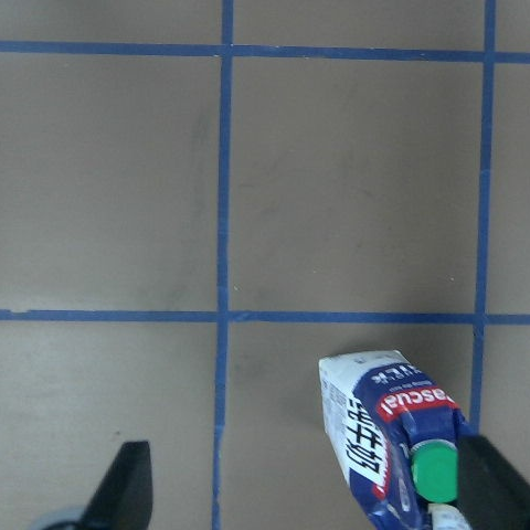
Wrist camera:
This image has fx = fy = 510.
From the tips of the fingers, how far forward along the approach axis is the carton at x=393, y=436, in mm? Around 132 millimetres
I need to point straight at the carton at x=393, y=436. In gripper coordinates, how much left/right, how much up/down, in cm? Right 6.3 centimetres and down 5.6 centimetres
